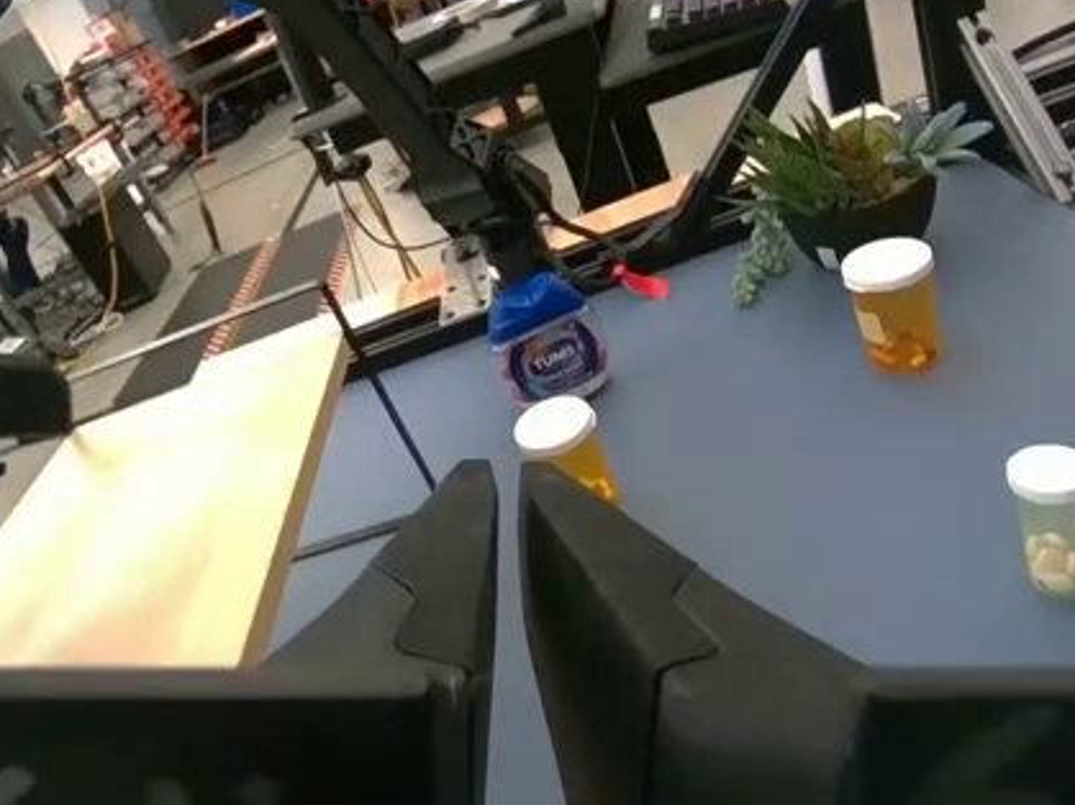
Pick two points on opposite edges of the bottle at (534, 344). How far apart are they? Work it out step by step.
True size ~ 7.1 cm
Edges: (498, 358), (597, 321)
Apparent size = sqrt((597 - 498)**2 + (358 - 321)**2) = 106 px
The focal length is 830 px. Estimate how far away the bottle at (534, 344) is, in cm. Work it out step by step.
Depth = focal length * true size / apparent size = 830 * 7.1 / 106 = 55.6 cm
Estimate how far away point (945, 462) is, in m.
0.41
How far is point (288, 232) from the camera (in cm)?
383.2
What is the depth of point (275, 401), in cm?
44.1
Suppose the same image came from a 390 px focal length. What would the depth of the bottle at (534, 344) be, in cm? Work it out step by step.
Depth = focal length * true size / apparent size = 390 * 7.1 / 106 = 26.1 cm
